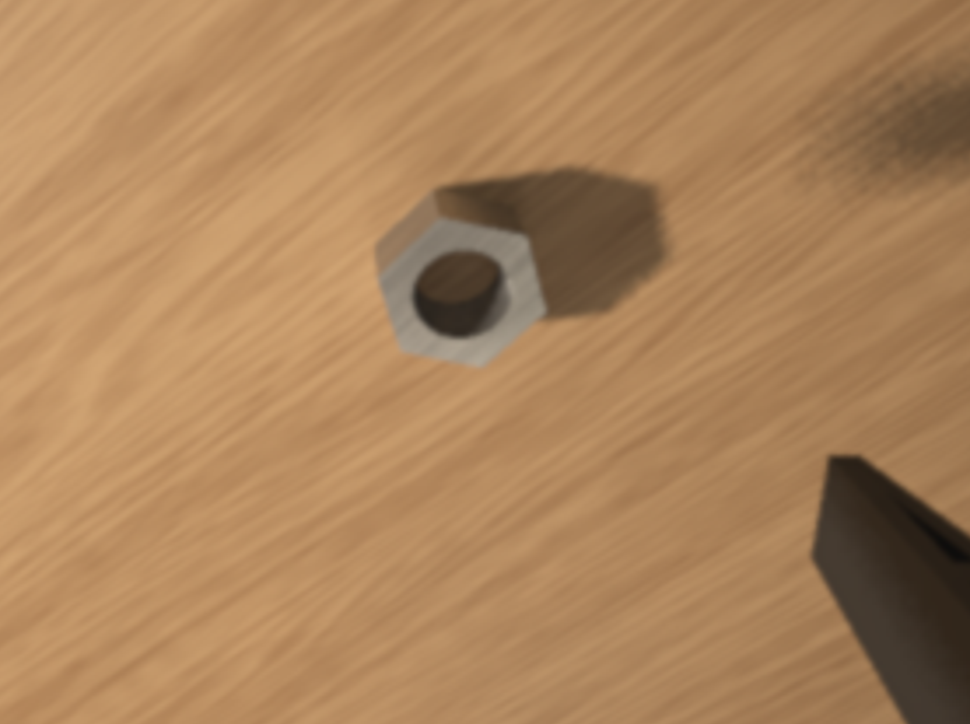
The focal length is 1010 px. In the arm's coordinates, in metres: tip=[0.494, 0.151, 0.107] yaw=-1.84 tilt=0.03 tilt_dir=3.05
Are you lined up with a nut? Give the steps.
Nut: pixel (470, 316)
Going straight down, the gripper lands at: (355, 248)
Gap right in the picture ~ 0.021 m
Gap up in the picture ~ -0.011 m
Picture right, in the arm's axes = (cos(yaw), sin(yaw)) = (cos(-1.84), sin(-1.84)) = (-0.266, -0.964)
Picture up, in the arm's axes = (-sin(yaw), cos(yaw)) = (0.964, -0.266)
Move = gap right * picture right + gap up * picture up = 0.021 * (-0.266, -0.964) + (-0.011) * (0.964, -0.266) = (-0.016, -0.017) m
Target = tip + move = (0.494, 0.151) + (-0.016, -0.017) = (0.478, 0.134) m
Distance to move = sqrt((-0.016)**2 + (-0.017)**2) = 0.023 m
Lined up (within 0.02 m)? 0.023 >= 0.02, so no
